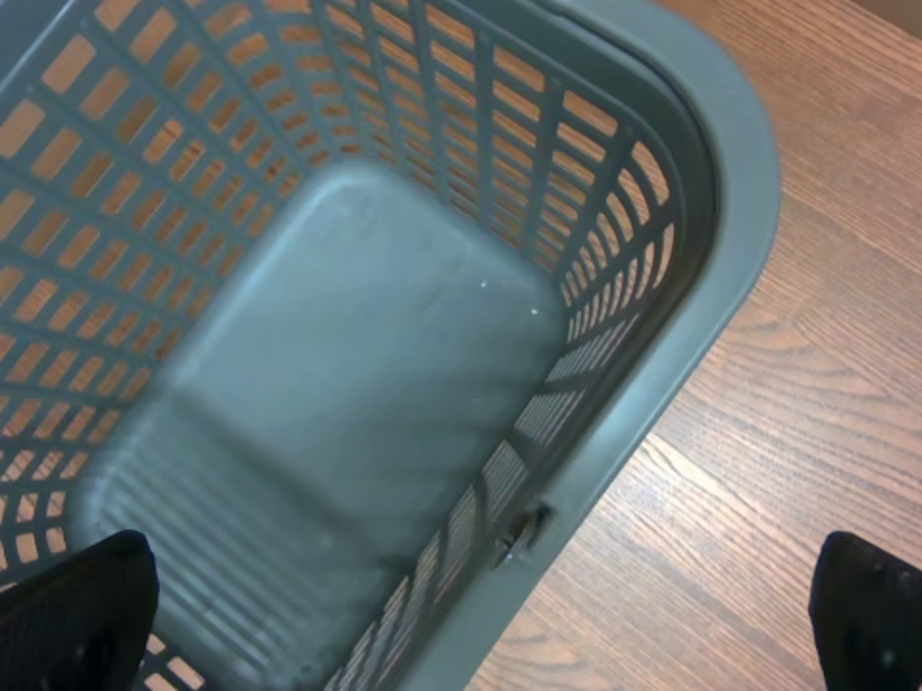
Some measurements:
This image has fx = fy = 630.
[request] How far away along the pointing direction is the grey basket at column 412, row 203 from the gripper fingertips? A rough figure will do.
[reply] Approx. 40 cm
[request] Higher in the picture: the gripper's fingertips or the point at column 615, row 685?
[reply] The gripper's fingertips
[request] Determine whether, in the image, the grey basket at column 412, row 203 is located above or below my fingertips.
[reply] Above
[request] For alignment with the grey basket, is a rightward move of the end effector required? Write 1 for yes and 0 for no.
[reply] 0
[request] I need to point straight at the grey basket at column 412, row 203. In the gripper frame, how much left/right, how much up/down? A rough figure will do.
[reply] 5 cm to the left, 4 cm down
